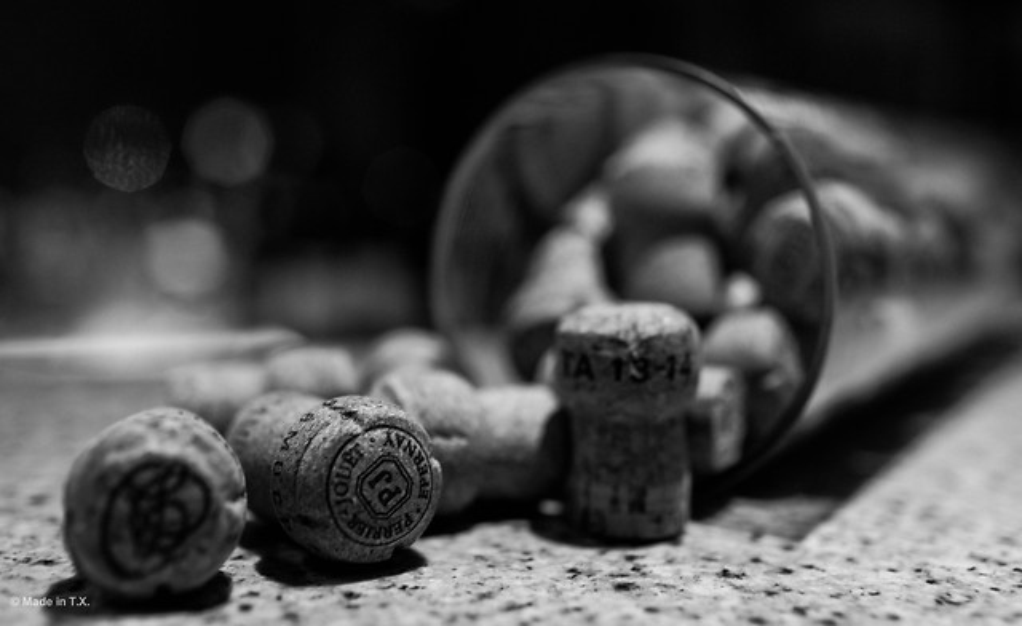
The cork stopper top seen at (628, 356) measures 28 mm across.
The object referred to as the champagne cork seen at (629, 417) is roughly 48 mm long.
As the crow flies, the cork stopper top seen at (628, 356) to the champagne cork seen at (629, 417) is 14 mm.
